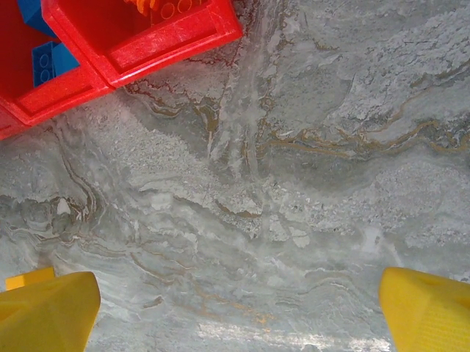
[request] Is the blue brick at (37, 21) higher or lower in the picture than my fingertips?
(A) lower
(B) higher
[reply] (B) higher
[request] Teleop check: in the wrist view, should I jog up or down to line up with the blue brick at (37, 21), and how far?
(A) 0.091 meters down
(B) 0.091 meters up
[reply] (B) 0.091 meters up
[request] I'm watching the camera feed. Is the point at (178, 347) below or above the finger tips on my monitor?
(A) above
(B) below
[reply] (B) below
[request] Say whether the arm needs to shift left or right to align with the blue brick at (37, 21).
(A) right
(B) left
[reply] (B) left
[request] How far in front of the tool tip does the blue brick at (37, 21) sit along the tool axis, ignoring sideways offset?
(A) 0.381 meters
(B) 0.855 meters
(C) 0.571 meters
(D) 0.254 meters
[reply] (D) 0.254 meters
